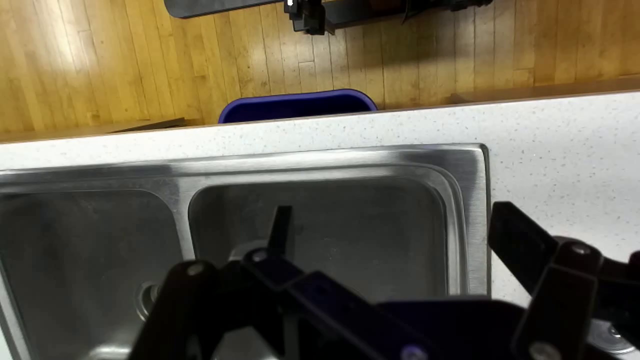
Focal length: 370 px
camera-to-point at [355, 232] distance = 2.0 ft
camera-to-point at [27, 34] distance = 4.9 ft
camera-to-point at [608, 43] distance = 3.6 ft
